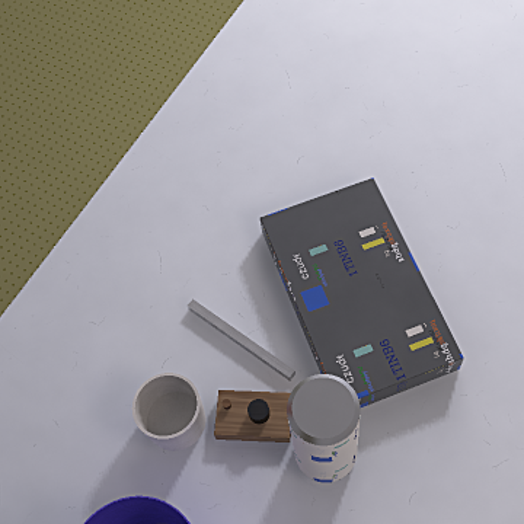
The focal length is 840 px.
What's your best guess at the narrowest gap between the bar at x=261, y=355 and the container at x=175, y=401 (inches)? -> Approx. 2.4 inches
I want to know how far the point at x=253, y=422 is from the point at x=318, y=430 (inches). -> Approx. 5.4 inches
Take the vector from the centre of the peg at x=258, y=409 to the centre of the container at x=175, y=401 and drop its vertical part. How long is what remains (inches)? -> Approx. 2.9 inches
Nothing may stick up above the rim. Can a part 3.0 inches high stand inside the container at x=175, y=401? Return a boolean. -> False
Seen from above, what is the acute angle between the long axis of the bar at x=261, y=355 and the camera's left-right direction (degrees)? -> Approx. 38 deg
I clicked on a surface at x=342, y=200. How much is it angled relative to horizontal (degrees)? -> Approx. 0 deg
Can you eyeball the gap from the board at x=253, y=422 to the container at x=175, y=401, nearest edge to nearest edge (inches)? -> Approx. 0.4 inches
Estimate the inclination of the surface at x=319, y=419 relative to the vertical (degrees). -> Approx. 90 deg
